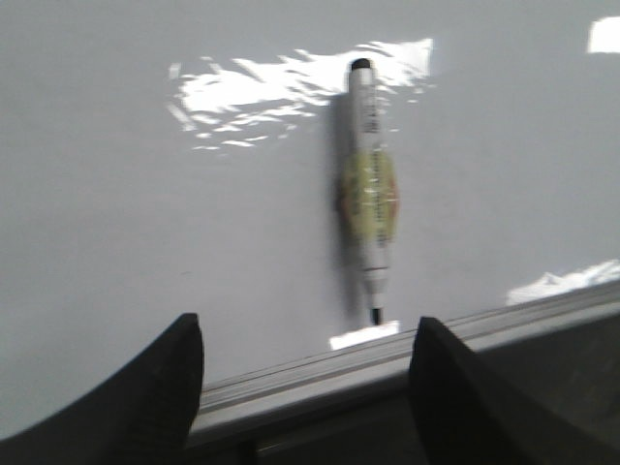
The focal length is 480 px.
Tell me the horizontal and vertical moves to align the end effector with the marker.
3.1 cm to the right, then 0.3 cm up.

How far must I push the gripper forward so the fingertips line up with the marker?
Roughly 12.8 cm.

